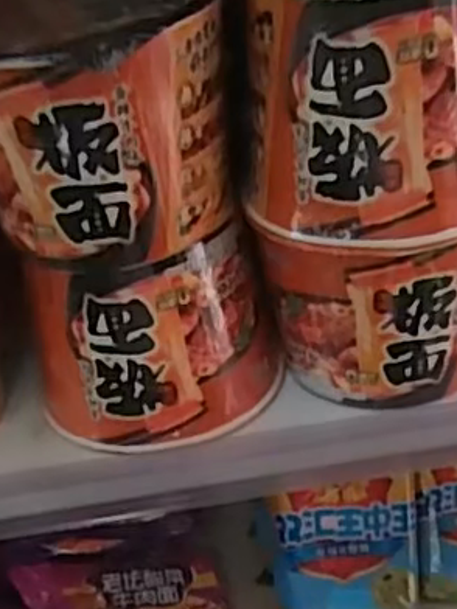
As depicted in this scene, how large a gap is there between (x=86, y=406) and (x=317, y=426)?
12.8cm

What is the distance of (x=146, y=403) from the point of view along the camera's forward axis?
47.8cm

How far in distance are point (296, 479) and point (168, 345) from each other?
25.4 cm

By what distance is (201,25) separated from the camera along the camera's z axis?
40.4 cm

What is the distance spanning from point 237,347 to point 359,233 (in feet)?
0.34

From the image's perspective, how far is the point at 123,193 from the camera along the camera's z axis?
1.364 ft

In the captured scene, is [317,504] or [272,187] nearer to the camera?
[272,187]

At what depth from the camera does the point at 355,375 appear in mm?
486

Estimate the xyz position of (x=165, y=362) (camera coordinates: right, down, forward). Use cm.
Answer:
(-3.2, 3.0, 47.0)

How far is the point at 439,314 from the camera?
46.3cm

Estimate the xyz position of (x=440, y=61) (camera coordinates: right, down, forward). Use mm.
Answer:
(90, -102, 399)

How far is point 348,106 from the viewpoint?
40.7 centimetres

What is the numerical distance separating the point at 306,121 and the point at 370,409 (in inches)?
6.60

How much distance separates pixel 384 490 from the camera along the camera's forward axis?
695 mm

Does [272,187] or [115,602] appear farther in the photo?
[115,602]

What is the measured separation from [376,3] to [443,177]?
8.7cm

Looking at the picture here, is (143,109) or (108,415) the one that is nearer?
(143,109)

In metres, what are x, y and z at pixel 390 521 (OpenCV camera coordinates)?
(0.128, 0.170, 0.698)

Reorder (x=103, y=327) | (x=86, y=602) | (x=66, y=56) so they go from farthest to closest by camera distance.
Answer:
(x=86, y=602)
(x=103, y=327)
(x=66, y=56)

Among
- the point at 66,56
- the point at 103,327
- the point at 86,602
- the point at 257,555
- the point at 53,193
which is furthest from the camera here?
the point at 257,555

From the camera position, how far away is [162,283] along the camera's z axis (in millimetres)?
455

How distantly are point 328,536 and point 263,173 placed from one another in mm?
346

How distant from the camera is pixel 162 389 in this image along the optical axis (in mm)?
475
